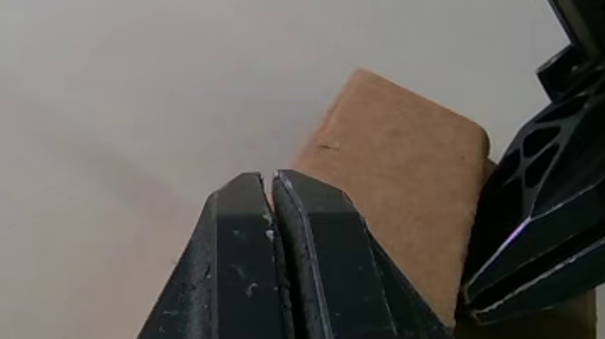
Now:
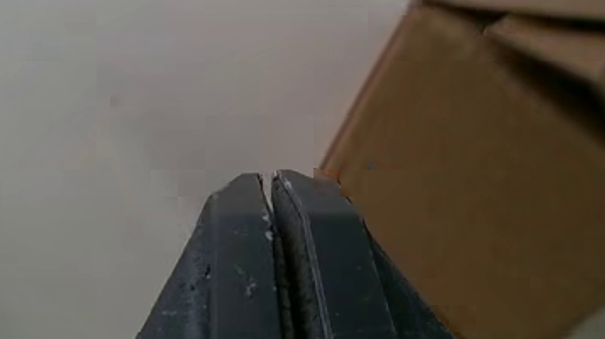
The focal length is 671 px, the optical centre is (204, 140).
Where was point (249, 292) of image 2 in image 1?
on the gripper
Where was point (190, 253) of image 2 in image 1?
on the gripper
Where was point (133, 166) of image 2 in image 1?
out of view
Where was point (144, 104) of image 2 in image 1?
out of view
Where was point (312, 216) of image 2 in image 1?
on the gripper
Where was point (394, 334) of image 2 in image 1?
on the gripper
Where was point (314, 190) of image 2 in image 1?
on the gripper
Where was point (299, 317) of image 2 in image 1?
on the gripper
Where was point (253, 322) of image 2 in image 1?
on the gripper
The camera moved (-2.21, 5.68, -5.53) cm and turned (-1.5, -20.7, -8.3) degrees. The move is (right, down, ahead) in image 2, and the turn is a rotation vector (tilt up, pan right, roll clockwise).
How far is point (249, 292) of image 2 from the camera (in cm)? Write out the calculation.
Same point in image 1: it moves with the camera, so can't triangulate
Depth by eye: about 6.6 cm
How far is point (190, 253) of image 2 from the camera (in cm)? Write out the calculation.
Same point in image 1: it moves with the camera, so can't triangulate
Depth by eye: about 7.5 cm
